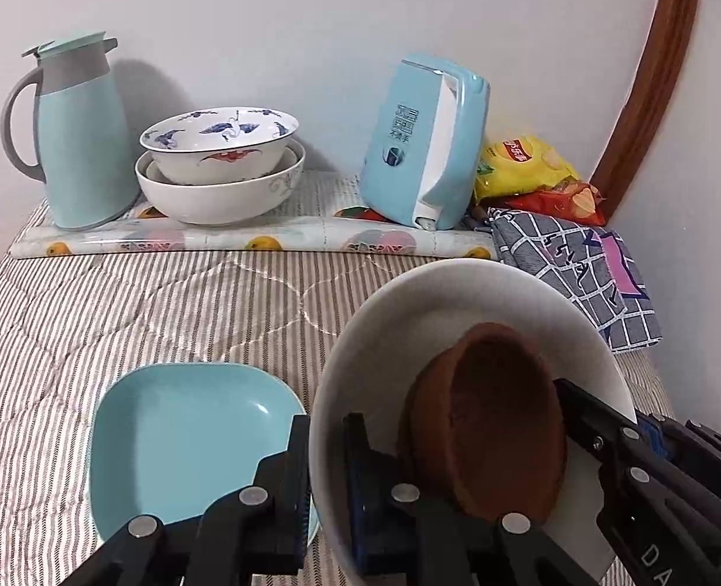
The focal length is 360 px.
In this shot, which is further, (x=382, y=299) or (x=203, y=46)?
(x=203, y=46)

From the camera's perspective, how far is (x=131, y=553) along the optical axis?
45 mm

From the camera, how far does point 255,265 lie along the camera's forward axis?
356 mm

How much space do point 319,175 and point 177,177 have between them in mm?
232

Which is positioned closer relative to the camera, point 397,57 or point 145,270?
point 145,270

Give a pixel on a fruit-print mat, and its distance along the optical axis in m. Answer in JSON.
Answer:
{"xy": [244, 243], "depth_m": 0.355}

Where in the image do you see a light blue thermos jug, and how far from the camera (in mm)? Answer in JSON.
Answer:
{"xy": [80, 132], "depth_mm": 275}

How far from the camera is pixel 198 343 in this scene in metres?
0.282

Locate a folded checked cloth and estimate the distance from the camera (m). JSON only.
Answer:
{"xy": [590, 266], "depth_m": 0.411}

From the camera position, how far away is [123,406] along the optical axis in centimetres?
19.7

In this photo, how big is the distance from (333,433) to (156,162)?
1.173 ft

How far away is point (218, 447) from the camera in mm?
215

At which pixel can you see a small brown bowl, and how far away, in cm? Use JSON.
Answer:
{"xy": [496, 419], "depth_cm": 12.0}

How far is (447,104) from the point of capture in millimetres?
327

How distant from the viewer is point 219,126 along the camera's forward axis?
1.369 ft

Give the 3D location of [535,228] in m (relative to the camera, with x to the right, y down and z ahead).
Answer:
(0.214, -0.083, 0.401)

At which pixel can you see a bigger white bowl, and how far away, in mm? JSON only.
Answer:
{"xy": [215, 199], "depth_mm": 313}

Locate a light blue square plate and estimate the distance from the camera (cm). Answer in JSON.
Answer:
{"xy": [191, 436], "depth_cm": 21.4}

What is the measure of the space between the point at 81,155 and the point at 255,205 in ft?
0.722

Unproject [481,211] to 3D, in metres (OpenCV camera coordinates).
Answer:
(0.171, -0.117, 0.479)

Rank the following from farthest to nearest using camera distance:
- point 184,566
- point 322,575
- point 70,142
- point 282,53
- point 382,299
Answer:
point 282,53 → point 70,142 → point 322,575 → point 382,299 → point 184,566

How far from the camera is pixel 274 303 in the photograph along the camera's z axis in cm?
32.7

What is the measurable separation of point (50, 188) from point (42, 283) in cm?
11.9
